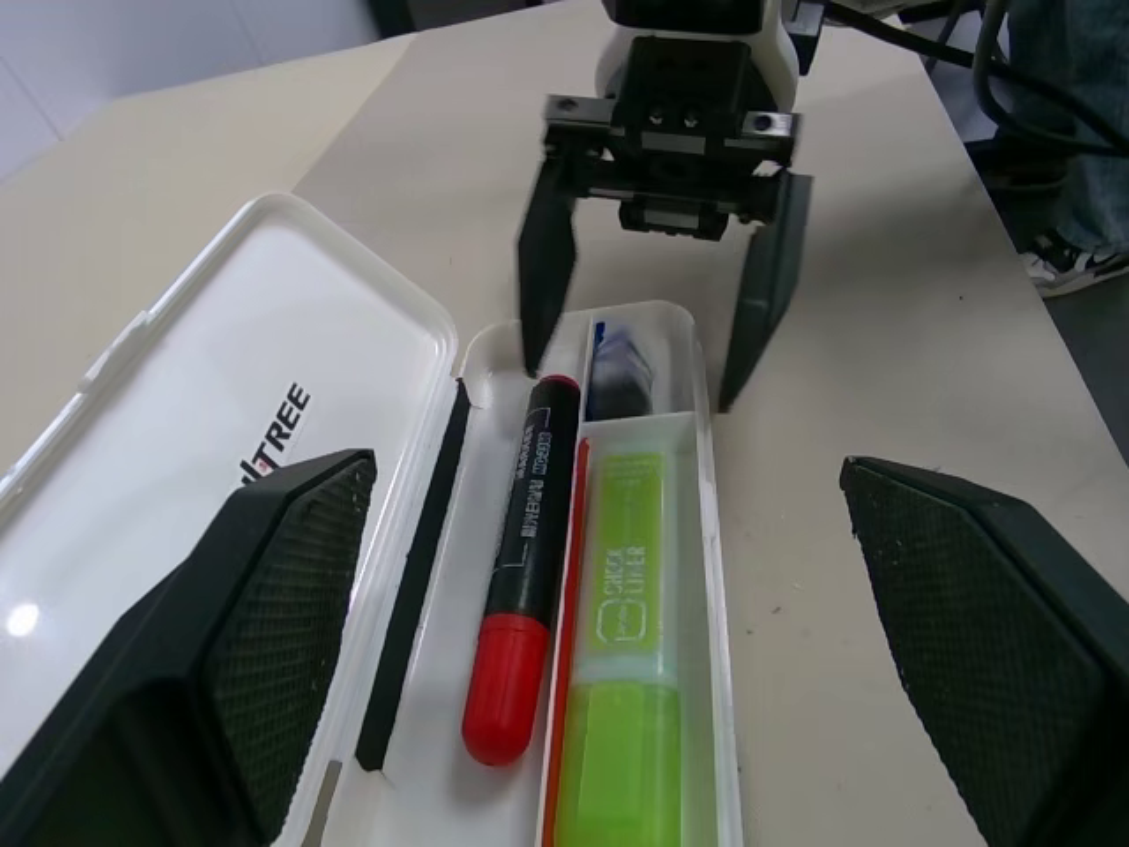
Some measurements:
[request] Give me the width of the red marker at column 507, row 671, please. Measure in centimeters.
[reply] I'd say 1.8 centimeters.
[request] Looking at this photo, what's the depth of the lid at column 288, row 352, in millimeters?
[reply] It's about 201 millimeters away.
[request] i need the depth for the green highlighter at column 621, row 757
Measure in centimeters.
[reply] It's roughly 14.8 centimeters from the lens.
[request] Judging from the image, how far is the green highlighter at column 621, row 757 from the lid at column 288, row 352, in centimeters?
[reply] They're about 14.1 centimeters apart.
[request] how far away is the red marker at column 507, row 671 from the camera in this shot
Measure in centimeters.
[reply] Looks like 16.7 centimeters.
